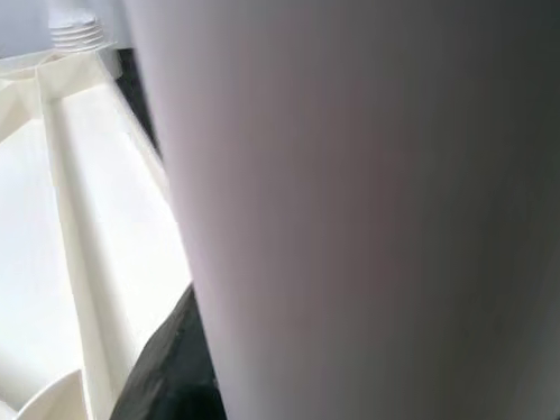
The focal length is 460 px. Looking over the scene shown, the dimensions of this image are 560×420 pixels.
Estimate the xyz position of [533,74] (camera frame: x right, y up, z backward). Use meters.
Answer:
(0.023, 0.012, -0.038)

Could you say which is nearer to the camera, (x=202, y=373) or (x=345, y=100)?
(x=345, y=100)

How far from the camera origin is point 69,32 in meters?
0.418

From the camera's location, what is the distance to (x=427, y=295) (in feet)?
0.159

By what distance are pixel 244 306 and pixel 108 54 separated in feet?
1.535

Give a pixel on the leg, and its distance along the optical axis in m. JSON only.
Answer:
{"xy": [402, 215], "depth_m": 0.045}

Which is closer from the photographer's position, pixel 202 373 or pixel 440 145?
pixel 440 145

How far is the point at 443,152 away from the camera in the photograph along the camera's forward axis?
0.042 meters

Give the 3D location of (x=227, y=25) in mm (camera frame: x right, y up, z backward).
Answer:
(-5, 17, -41)

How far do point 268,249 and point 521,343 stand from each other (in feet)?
0.103

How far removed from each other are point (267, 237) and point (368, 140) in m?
0.016

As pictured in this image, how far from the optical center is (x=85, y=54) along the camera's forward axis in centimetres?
42.6

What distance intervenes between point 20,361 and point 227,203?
0.193 m

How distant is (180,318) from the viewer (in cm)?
7.2

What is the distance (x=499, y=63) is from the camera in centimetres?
3.9

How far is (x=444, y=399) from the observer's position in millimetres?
56

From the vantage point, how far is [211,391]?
62 millimetres
